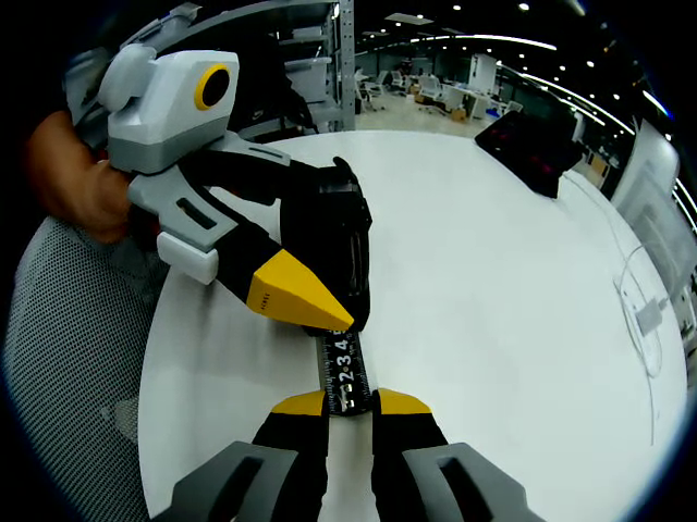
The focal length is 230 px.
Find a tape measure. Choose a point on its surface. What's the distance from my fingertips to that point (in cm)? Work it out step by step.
Where the fingertips would meet: at (357, 381), depth ≈ 12.5 cm
Tape measure: at (346, 388), depth ≈ 11.9 cm
Ahead = object depth − fingertip depth = 11.9 − 12.5 = -0.6 cm
Right of the fingertips ≈ -0.6 cm
Down from the fingertips ≈ 0.1 cm
Distance = √(ahead² + right² + down²) = √((-0.6)² + (-0.6)² + 0.1²) = 0.9 cm
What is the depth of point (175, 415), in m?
0.109
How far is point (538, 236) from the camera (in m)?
0.210
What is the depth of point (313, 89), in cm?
86.1
